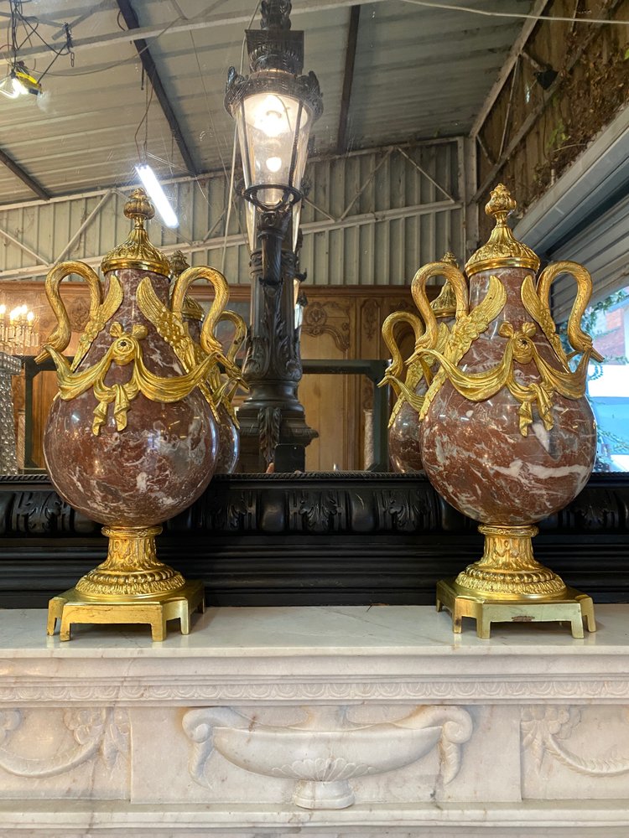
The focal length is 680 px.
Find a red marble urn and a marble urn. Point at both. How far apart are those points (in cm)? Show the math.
Red marble urn: at (507, 413), depth ≈ 81.2 cm
Marble urn: at (132, 427), depth ≈ 80.2 cm
Difference in the image plane ≈ 44.9 cm
Depth difference = 81.2 - 80.2 = 1.0 cm
Straight-line distance = sqrt(difference in the image plane^2 + depth difference^2) = sqrt(44.9^2 + 1.0^2) = 44.9 cm
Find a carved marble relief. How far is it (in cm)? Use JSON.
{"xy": [326, 748], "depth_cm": 82.3}
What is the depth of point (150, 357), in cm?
84.9
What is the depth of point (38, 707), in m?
0.84
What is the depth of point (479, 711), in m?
0.84
